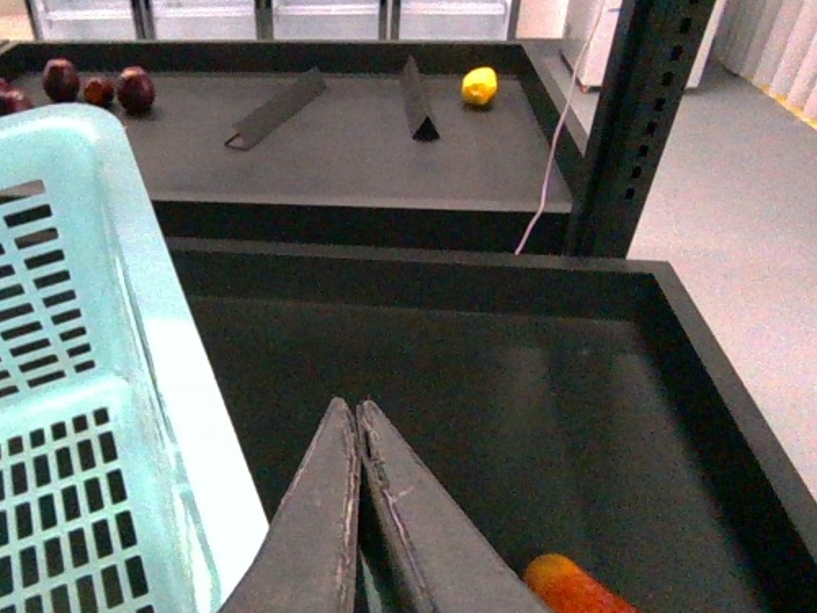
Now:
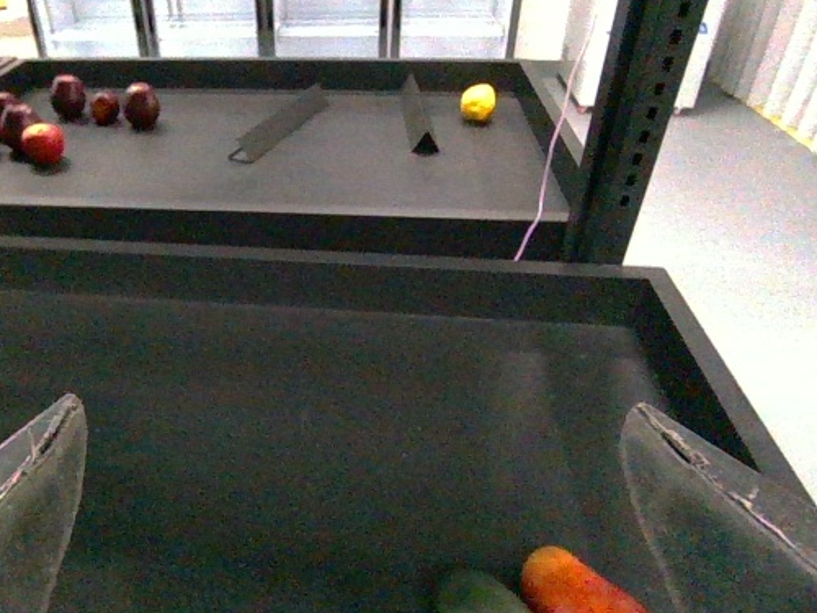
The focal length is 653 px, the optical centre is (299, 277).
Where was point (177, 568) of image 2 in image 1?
hidden
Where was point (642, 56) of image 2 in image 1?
[651, 45]
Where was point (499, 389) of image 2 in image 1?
[499, 387]
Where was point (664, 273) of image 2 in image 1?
[668, 267]
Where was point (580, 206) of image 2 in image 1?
[584, 198]
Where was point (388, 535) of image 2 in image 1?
hidden
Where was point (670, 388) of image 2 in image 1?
[673, 383]
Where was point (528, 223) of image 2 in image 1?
[531, 214]
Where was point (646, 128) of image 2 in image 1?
[653, 119]
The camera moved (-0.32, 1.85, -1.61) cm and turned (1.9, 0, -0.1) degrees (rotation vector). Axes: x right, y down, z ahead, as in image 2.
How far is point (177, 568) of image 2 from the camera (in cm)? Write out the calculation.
In image 1: hidden, so can't triangulate
Depth ≈ 52.6 cm
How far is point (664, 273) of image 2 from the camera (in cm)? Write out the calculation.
In image 1: (668, 267)
Lens distortion: small
Without the rotation = (668, 267) rotated by (-1.9, 0, 0.1) degrees = (668, 289)
Disparity in y = 289 − 273 = 16 px
Pixels from centre = 289 − 277 = 12 px
Depth = (focal length × move down − pixels from centre × move ahead) ÷ disparity = (653 × 1.85 − 12 × (-1.61)) ÷ 16 = (1208.05 − (-19.32)) ÷ 16 = 1227.37 ÷ 16 = 76.7 cm
